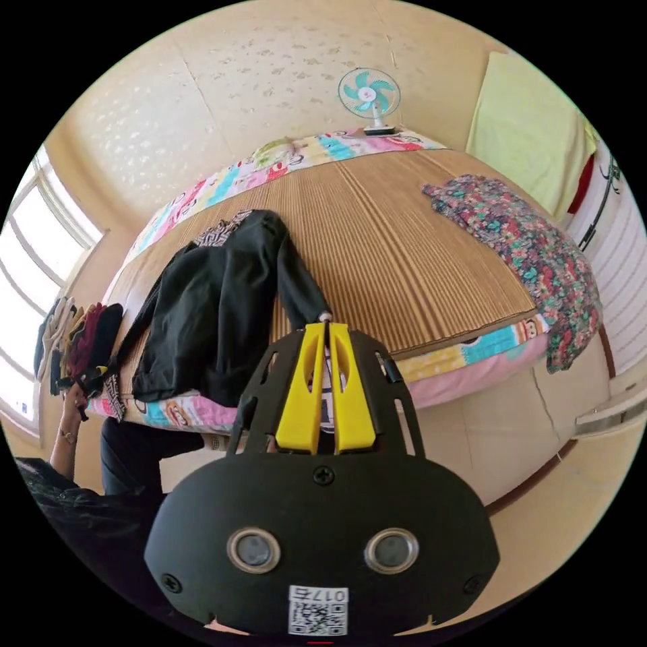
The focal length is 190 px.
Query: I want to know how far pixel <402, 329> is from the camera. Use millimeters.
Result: 340 millimeters
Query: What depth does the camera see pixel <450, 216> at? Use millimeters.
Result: 423 millimeters
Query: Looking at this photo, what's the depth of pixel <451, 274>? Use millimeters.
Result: 361 millimeters
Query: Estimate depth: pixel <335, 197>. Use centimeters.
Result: 57.5 centimeters
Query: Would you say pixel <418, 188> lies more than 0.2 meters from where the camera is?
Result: yes
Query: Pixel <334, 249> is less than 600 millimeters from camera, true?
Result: yes
